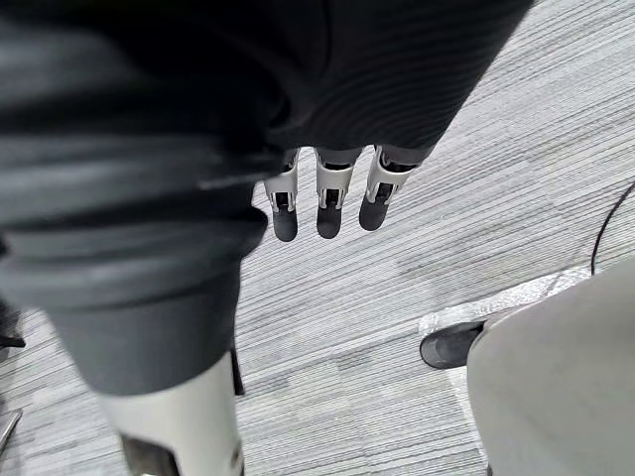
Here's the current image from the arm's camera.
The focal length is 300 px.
Query: Let me know the depth of the spot at pixel [308, 279].
[A] 37 cm
[B] 62 cm
[C] 22 cm
[D] 105 cm
Result: [B]
Query: i need the depth for the spot at pixel [539, 148]
[A] 52 cm
[B] 238 cm
[C] 111 cm
[D] 511 cm
Result: [A]
Query: Please identify which of the spot at pixel [292, 344] and the spot at pixel [582, 319] is nearest the camera.
[A] the spot at pixel [582, 319]
[B] the spot at pixel [292, 344]
Result: [A]
Query: How far from the camera would you say the spot at pixel [545, 86] is?
[A] 160 cm
[B] 53 cm
[C] 31 cm
[D] 92 cm
Result: [B]
Query: Find the depth of the spot at pixel [585, 220].
[A] 48 cm
[B] 27 cm
[C] 84 cm
Result: [A]
Query: What's the camera depth reading for the spot at pixel [358, 333]?
[A] 57 cm
[B] 221 cm
[C] 112 cm
Result: [A]
Query: Estimate the true distance between the spot at pixel [292, 344] and the spot at pixel [585, 220].
[A] 56 cm
[B] 20 cm
[C] 12 cm
[D] 34 cm
Result: [A]
